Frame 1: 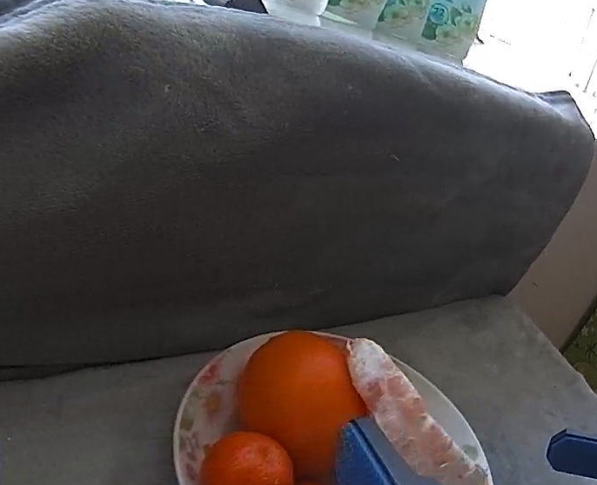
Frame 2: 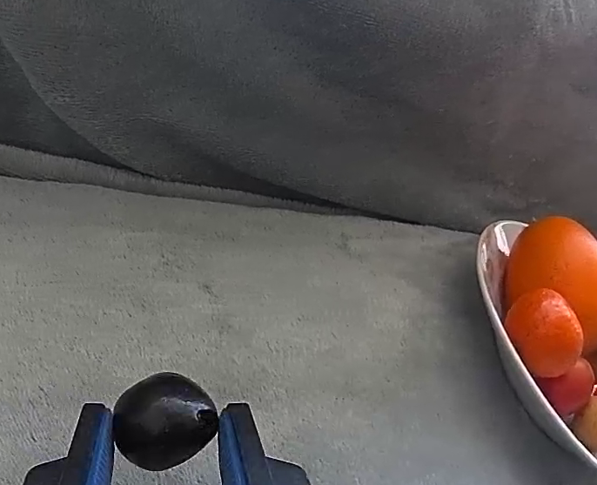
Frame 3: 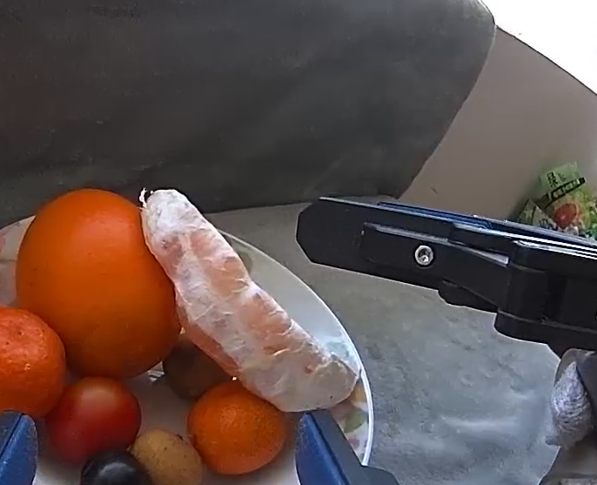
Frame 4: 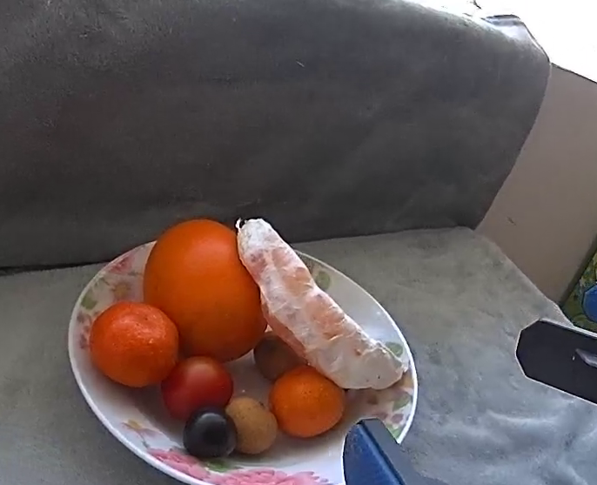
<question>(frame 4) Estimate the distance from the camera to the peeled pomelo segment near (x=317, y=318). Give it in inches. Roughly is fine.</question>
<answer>around 9 in</answer>
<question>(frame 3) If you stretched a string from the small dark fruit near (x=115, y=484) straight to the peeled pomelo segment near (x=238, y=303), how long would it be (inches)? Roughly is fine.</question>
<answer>around 3 in</answer>
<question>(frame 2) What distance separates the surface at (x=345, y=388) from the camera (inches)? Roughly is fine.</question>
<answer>around 8 in</answer>
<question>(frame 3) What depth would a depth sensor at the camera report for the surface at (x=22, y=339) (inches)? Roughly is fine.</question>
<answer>around 6 in</answer>
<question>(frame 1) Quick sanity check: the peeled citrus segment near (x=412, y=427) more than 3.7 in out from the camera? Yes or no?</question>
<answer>yes</answer>
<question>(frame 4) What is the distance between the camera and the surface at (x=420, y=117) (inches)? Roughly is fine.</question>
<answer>around 16 in</answer>
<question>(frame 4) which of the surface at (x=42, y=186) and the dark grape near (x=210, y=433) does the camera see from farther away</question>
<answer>the surface at (x=42, y=186)</answer>
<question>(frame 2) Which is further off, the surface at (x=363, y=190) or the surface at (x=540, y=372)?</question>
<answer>the surface at (x=363, y=190)</answer>
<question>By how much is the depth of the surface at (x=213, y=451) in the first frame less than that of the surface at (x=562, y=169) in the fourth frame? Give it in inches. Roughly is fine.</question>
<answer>14 in</answer>
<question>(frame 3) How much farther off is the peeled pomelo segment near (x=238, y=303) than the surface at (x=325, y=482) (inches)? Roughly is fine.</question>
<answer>around 3 in</answer>
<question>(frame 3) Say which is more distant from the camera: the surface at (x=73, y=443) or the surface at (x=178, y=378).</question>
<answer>the surface at (x=178, y=378)</answer>
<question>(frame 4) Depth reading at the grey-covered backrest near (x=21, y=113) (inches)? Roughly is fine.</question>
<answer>around 9 in</answer>
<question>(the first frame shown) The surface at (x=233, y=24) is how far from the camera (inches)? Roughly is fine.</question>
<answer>around 9 in</answer>
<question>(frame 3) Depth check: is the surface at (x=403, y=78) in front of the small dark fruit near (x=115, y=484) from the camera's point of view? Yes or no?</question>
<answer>no</answer>
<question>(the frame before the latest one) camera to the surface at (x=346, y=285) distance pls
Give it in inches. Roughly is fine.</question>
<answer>around 13 in</answer>
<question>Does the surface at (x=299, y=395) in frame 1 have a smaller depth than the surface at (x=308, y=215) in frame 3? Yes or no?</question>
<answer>no</answer>
